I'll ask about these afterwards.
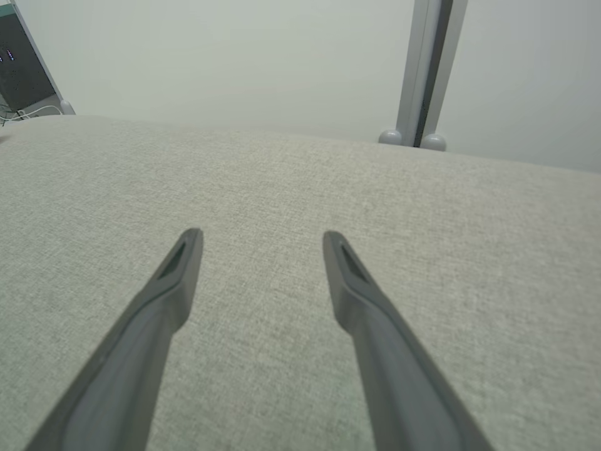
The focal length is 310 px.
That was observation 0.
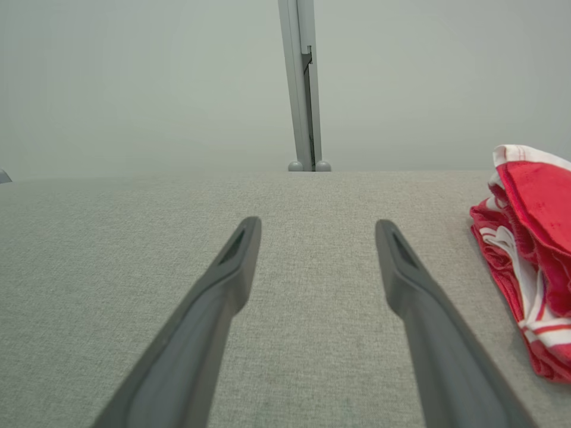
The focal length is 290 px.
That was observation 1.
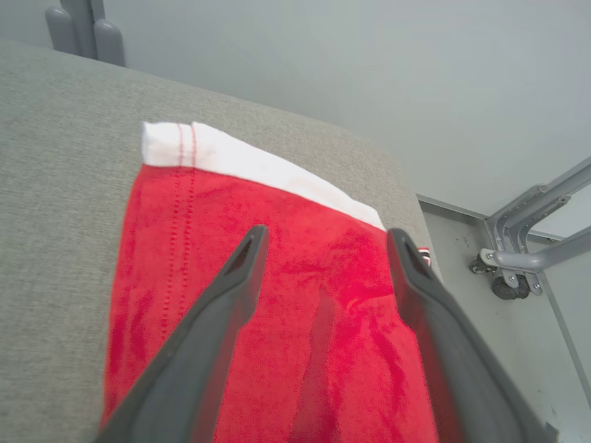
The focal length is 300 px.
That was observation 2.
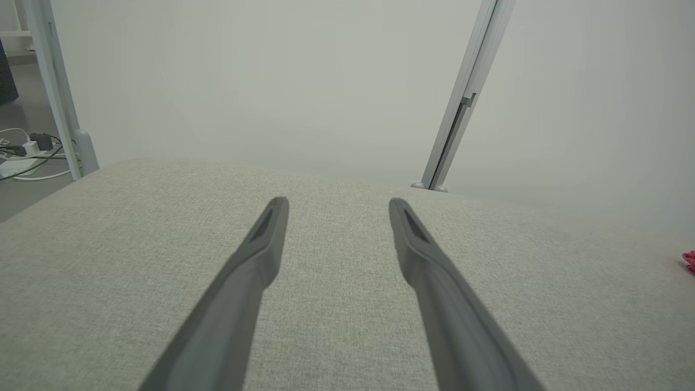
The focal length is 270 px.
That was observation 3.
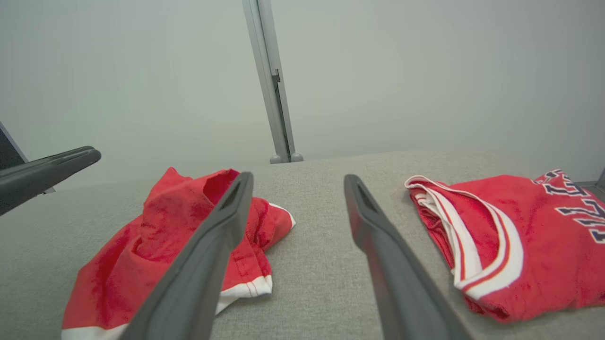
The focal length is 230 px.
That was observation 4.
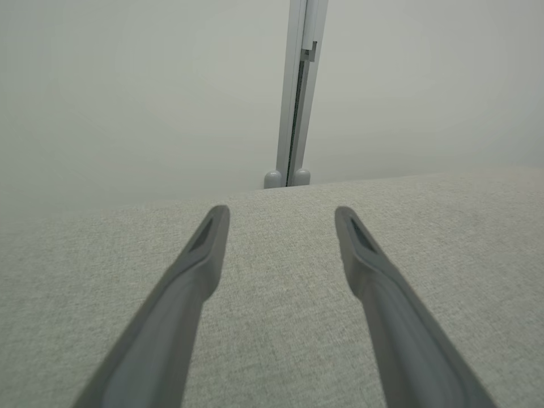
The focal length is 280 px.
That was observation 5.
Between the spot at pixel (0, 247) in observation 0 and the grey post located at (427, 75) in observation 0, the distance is 572 mm.
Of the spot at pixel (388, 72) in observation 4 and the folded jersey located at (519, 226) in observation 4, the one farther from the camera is the spot at pixel (388, 72) in observation 4.
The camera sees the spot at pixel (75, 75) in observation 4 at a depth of 675 mm.
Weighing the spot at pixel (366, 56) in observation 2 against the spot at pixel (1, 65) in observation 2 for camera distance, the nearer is the spot at pixel (1, 65) in observation 2.
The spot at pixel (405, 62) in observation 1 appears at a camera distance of 556 mm.
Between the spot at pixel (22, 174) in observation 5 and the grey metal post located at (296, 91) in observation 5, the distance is 515 mm.
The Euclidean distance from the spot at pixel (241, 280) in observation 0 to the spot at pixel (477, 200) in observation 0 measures 164 mm.
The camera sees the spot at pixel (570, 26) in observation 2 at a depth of 420 mm.
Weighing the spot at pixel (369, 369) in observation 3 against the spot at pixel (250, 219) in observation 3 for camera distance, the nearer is the spot at pixel (369, 369) in observation 3.
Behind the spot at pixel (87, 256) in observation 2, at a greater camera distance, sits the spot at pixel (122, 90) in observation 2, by 78 mm.
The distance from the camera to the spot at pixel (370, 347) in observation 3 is 195 mm.
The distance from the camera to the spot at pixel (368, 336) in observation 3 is 202 mm.
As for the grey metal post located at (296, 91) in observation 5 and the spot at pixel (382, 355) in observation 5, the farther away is the grey metal post located at (296, 91) in observation 5.
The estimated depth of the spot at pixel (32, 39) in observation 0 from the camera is 767 mm.
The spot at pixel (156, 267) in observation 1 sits 290 mm from the camera.
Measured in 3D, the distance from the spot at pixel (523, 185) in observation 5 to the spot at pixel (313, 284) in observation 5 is 376 mm.
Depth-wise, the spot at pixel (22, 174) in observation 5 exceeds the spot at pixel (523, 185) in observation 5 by 134 mm.
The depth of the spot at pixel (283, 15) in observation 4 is 566 mm.
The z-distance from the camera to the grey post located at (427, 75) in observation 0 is 498 mm.
